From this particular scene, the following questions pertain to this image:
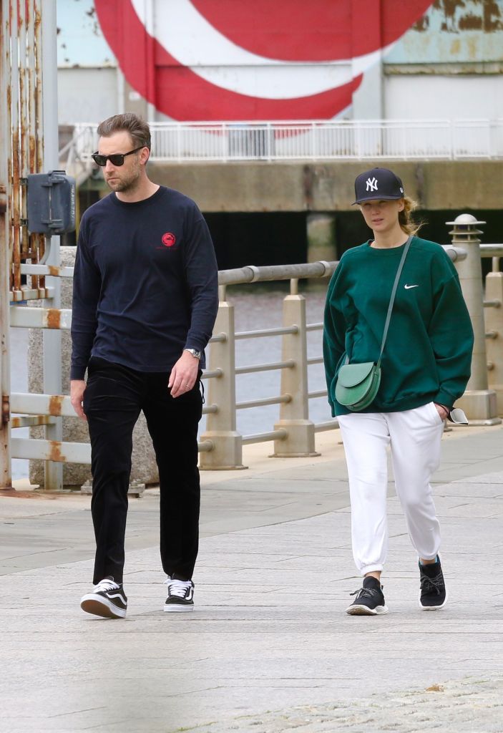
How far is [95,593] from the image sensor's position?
11.6 metres

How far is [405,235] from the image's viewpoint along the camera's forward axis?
12016 mm

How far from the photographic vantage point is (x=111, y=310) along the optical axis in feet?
39.1

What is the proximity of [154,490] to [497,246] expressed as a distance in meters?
7.37

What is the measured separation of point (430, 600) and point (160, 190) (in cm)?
160

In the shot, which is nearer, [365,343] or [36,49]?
[365,343]

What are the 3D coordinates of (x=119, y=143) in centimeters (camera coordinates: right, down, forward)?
(-43, -72, 1184)

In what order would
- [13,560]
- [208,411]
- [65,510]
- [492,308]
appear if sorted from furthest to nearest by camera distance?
[492,308]
[208,411]
[65,510]
[13,560]

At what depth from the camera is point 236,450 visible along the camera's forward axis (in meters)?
20.6

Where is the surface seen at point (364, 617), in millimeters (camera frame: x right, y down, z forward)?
(359, 797, 11625)

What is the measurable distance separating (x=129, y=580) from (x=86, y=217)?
1.77 metres

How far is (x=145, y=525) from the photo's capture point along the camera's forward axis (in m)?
16.2

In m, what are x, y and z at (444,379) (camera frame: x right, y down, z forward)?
(0.63, 0.04, 11.89)

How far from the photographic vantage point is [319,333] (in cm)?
5594

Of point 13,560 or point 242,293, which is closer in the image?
point 13,560

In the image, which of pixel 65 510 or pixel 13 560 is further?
pixel 65 510

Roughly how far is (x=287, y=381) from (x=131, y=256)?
401 inches

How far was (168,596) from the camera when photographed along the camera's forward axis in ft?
39.3

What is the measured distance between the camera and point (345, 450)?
12.1 meters

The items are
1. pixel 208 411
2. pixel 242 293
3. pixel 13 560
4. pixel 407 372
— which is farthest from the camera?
pixel 242 293

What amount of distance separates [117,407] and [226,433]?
28.5 feet

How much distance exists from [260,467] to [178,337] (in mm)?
8983

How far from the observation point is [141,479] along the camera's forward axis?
18656 mm
